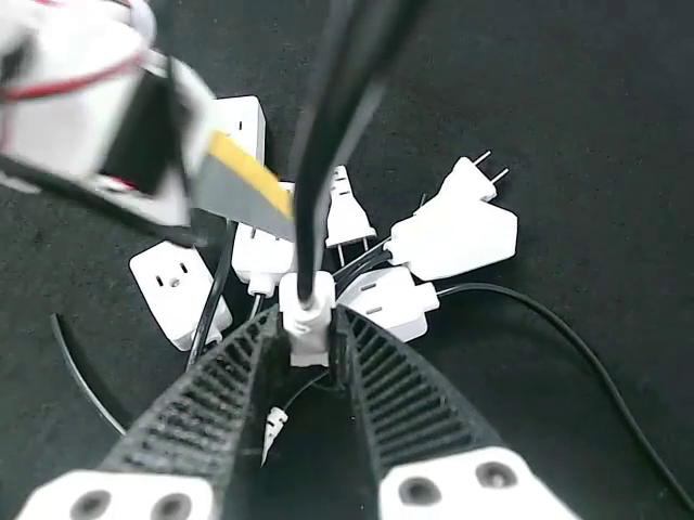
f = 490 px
Query: Determine whether the held plug at (309, 309) or the broad adapter at (455, 242) is closer to the camera.
a) the held plug
b) the broad adapter
Result: a
Query: I want to know how far the grounded socket at (179, 286) is from the held plug at (309, 309).
a) 45.8 centimeters
b) 5.1 centimeters
c) 22.0 centimeters
d) 10.6 centimeters
Result: d
Query: how about the small plug at (474, 177), is it farther than 50 centimeters from the camera
a) Yes
b) No
Result: b
Query: Estimate how far from the lens the flat plug at (347, 211) is.
a) 47.6 centimeters
b) 22.4 centimeters
Result: b
Query: Depth-wise, the spot at pixel (373, 452) or the grounded socket at (179, 286): which comes first?
a) the spot at pixel (373, 452)
b) the grounded socket at (179, 286)
Result: a
Query: How far into the scene is the spot at pixel (235, 314), counting from the camera?
a) 22.0 centimeters
b) 11.8 centimeters
Result: a
Query: Need the farther of the spot at pixel (676, 20) and the spot at pixel (330, 432) from the camera.
a) the spot at pixel (330, 432)
b) the spot at pixel (676, 20)
Result: b
